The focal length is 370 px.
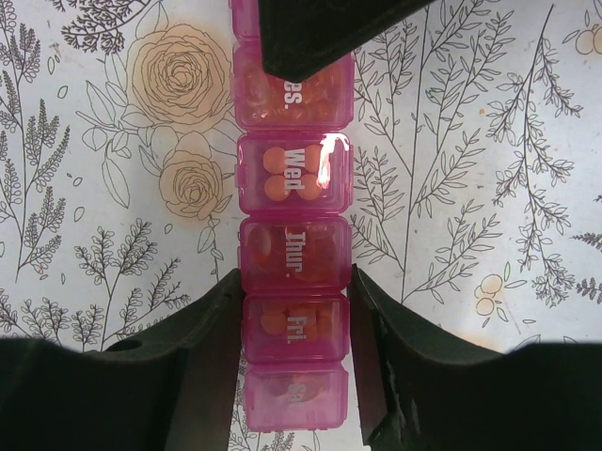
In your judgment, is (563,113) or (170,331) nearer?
(170,331)

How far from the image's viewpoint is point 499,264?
0.516 ft

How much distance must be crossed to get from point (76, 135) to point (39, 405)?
136 mm

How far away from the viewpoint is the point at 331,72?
0.390ft

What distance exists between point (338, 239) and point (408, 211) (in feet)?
0.131

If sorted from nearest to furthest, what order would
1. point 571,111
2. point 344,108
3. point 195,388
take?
point 195,388
point 344,108
point 571,111

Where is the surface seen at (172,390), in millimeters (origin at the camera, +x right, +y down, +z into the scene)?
(-22, 28, 64)

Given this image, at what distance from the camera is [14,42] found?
13.8 centimetres

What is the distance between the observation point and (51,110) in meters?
0.142

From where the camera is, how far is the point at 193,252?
154 mm

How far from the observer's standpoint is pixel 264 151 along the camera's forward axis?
12.2 centimetres

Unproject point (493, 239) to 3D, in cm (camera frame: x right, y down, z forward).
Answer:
(8.1, 0.4, 15.5)

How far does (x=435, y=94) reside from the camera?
144mm

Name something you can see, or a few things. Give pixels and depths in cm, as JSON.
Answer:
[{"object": "pill box", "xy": [293, 244], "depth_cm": 12.9}]

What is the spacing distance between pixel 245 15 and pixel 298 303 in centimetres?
9.7

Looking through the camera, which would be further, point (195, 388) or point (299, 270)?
point (299, 270)

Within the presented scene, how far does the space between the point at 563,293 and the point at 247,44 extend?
0.164 metres

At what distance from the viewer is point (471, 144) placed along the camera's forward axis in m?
0.148
